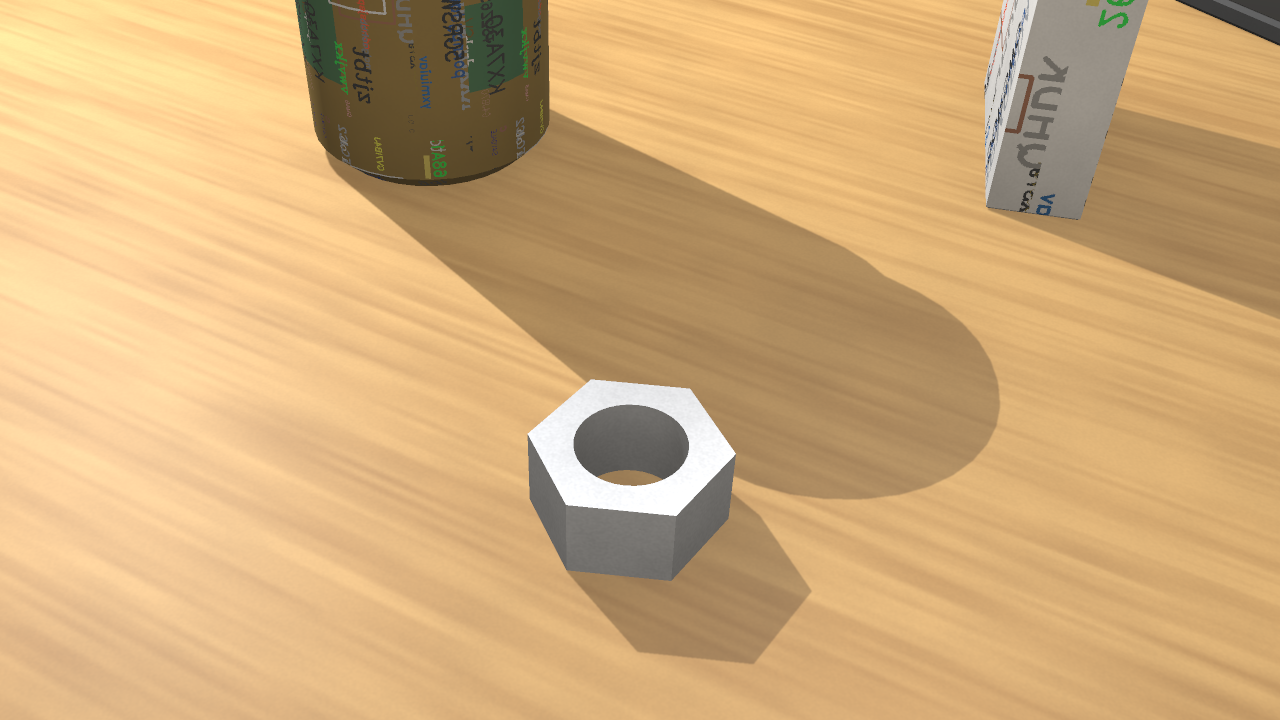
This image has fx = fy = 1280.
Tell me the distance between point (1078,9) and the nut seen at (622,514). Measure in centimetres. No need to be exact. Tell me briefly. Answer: That's roughly 19 centimetres.
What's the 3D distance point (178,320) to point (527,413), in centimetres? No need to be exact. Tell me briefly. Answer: About 10 centimetres apart.
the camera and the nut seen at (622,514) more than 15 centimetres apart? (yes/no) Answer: Yes.
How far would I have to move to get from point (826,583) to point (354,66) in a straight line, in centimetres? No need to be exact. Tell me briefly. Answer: The distance is about 19 centimetres.
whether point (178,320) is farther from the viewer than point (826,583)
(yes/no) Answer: Yes.
